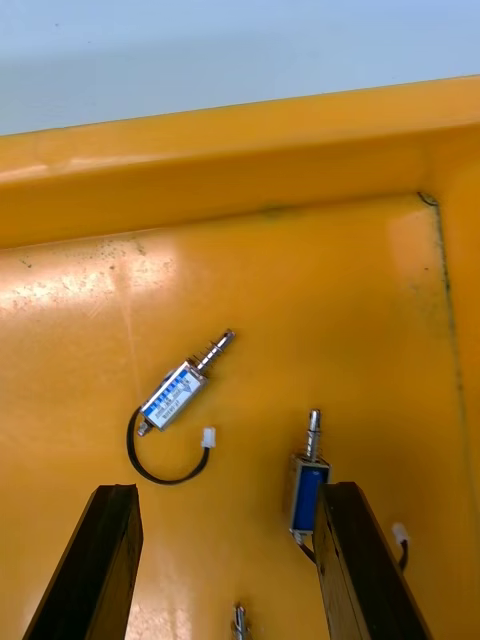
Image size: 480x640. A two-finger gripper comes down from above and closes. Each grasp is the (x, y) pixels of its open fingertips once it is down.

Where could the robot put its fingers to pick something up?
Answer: [[161, 344], [222, 401]]

